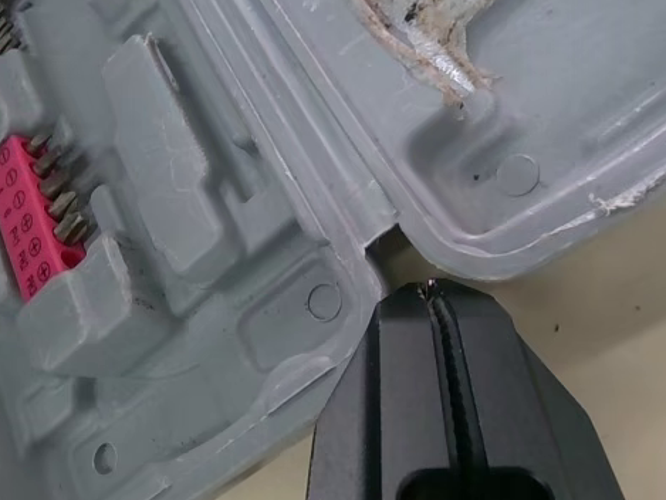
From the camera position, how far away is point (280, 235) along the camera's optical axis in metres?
0.115

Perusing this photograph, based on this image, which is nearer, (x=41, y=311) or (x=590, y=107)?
(x=590, y=107)

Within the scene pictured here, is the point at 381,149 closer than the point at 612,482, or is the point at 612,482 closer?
the point at 612,482

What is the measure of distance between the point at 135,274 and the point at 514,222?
0.290ft

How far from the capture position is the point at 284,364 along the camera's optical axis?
0.102m

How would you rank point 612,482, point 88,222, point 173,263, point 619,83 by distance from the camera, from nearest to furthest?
point 612,482
point 619,83
point 173,263
point 88,222

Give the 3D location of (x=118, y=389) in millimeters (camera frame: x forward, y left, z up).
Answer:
(136, 51, -33)

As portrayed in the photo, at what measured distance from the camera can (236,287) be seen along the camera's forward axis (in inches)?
4.79

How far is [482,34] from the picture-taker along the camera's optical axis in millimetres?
106

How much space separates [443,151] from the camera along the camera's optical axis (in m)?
0.102

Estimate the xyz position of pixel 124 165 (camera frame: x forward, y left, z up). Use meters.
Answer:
(0.133, 0.049, 0.020)

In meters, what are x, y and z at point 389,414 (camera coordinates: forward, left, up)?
(0.064, -0.006, -0.019)

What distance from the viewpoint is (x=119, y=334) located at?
13.0 cm

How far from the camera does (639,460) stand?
3.49 inches

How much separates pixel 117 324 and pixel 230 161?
0.147ft

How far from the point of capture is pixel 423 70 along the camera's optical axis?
0.106m

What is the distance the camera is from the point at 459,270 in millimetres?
86

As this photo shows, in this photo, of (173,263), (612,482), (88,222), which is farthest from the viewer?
(88,222)

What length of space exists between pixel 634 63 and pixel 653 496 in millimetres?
73

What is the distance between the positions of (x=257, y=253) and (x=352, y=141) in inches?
1.22

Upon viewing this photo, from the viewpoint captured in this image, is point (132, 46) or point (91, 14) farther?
point (91, 14)

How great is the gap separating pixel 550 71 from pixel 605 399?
2.32 inches

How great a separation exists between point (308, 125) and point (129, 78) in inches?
2.18
